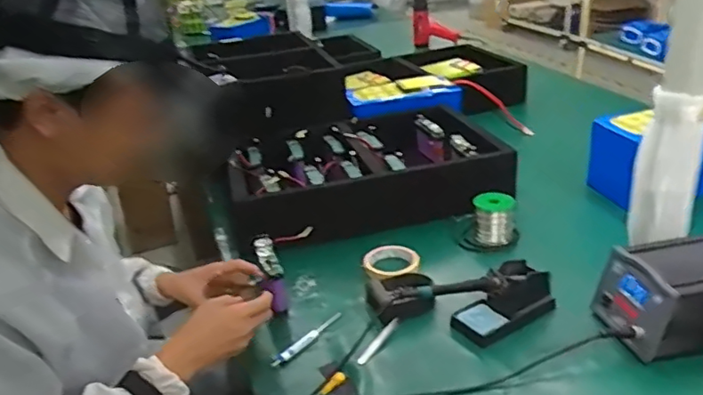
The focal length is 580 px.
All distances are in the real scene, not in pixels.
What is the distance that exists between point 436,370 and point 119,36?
1.779 ft

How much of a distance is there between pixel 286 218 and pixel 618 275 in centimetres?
57.4

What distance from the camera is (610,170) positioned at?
1.15 m

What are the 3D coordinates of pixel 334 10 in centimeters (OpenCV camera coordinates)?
(-8.0, -86.2, 268.2)

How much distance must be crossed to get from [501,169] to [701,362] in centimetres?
50.7

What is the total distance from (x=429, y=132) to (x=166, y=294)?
694 millimetres

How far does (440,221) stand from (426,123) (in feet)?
0.90

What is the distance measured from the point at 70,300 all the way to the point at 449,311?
0.51m

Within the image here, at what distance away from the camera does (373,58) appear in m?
1.80

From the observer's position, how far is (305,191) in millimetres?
1054

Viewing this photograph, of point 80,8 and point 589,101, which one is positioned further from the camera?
point 589,101

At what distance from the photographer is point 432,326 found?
0.84 metres

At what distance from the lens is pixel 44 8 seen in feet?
1.79

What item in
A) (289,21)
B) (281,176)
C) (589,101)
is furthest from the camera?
(289,21)

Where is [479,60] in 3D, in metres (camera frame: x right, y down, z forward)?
(0.378, -0.405, 1.726)

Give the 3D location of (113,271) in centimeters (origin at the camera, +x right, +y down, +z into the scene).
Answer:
(-32.6, 10.2, 79.7)

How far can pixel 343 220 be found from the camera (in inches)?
44.58

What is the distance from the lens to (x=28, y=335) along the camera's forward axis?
0.58m

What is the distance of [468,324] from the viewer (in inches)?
32.33

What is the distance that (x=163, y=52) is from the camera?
67.0 centimetres

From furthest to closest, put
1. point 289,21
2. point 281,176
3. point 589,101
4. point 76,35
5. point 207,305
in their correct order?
1. point 289,21
2. point 589,101
3. point 281,176
4. point 207,305
5. point 76,35

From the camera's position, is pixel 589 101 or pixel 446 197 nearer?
pixel 446 197

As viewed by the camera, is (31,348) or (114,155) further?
(114,155)
